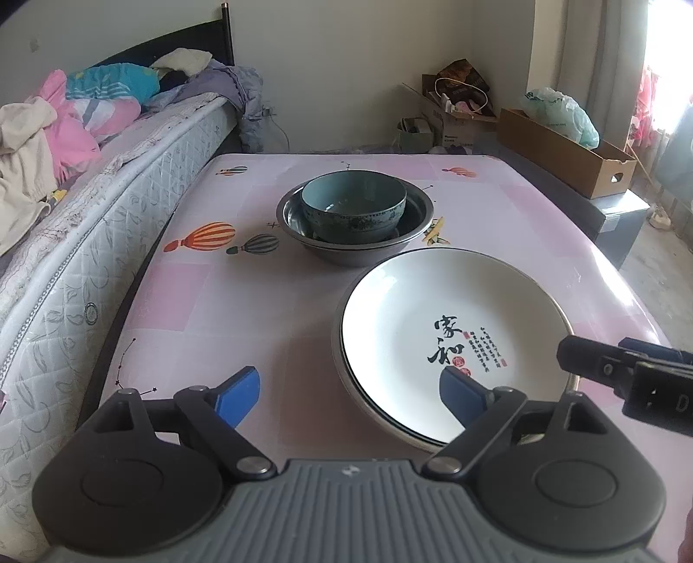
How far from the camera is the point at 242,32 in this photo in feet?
3.957

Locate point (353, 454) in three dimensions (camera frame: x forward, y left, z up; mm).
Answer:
(201, -3, -107)

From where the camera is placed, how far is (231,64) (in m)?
1.307

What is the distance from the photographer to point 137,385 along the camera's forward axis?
23.0 cm

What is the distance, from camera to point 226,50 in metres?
1.242

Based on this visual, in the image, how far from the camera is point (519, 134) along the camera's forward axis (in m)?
0.763

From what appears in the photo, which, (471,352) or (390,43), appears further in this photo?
(390,43)

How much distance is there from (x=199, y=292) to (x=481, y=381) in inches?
10.92

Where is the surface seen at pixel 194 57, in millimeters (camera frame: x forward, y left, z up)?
(1163, 785, 1209)

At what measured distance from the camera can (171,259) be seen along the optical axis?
13.68 inches

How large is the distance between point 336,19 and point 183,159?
1.133m

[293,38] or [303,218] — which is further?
[293,38]

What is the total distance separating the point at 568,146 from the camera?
0.625 m

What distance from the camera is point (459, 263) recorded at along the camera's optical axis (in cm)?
28.5

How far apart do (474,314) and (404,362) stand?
8.1 cm

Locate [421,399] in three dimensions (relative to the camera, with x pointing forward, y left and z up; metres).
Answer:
(0.217, -0.051, -0.073)

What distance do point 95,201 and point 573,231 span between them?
0.854 m

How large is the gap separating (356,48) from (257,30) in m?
0.542

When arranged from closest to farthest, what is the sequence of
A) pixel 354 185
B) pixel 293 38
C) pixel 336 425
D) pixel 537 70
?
pixel 336 425
pixel 354 185
pixel 537 70
pixel 293 38

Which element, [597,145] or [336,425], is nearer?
[336,425]

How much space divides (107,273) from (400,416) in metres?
0.649

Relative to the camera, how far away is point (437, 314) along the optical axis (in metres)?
0.269

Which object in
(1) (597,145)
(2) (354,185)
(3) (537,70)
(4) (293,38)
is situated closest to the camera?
(2) (354,185)
